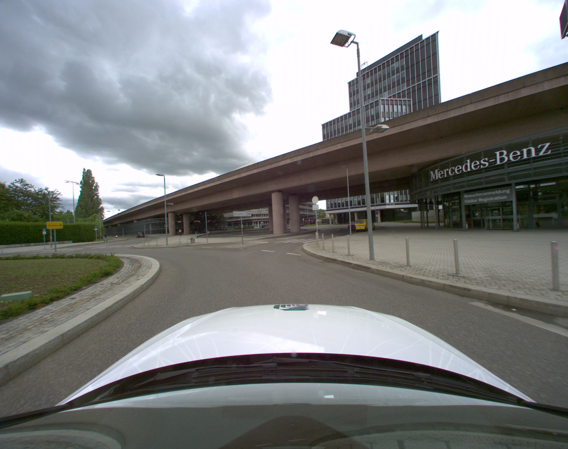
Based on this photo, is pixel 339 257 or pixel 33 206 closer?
pixel 339 257

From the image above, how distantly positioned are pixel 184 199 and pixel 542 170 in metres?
64.9

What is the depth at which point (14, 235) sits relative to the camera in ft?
117

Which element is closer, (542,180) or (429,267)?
(429,267)

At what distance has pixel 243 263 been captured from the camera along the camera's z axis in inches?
382

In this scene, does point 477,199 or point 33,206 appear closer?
point 477,199

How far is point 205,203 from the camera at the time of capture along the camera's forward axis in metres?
54.3

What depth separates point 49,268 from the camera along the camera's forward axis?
9919mm

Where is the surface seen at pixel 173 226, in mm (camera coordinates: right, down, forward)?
(-36801, 627, 71473)

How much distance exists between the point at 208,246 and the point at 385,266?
19.6m

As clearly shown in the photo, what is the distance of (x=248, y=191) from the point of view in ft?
140

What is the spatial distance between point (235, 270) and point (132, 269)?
421 cm

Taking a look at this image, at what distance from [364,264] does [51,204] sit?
62.4 meters

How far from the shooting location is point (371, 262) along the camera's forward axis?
7.59 meters

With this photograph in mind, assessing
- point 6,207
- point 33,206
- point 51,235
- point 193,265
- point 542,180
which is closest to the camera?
point 193,265

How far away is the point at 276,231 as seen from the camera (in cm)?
3806

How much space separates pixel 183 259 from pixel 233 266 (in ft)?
15.5

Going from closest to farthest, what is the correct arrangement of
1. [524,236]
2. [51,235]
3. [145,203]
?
[524,236] → [51,235] → [145,203]

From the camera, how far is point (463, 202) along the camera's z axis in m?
21.1

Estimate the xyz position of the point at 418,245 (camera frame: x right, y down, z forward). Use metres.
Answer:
(7.64, 1.17, 12.00)

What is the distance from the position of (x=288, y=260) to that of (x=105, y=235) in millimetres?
90896

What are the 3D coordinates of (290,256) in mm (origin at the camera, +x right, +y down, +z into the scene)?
(317, 1675, 11246)

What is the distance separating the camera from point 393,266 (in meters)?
6.66
